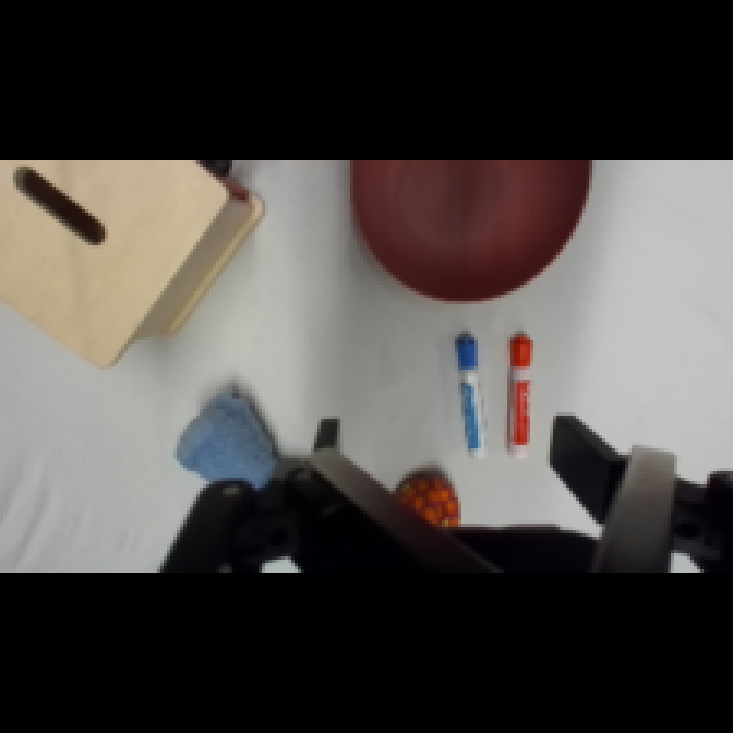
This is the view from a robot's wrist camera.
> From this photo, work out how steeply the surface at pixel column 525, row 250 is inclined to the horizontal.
62 deg
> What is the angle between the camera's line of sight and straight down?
14 deg
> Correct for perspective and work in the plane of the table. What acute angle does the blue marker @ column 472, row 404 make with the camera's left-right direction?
79 deg
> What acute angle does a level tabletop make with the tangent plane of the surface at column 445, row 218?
1 deg
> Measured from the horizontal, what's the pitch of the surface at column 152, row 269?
1 deg
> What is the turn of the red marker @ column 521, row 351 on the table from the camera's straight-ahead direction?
3 deg
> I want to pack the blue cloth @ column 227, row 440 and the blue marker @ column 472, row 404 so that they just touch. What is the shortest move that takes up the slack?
182 millimeters
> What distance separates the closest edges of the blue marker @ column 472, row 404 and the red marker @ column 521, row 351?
24 millimeters
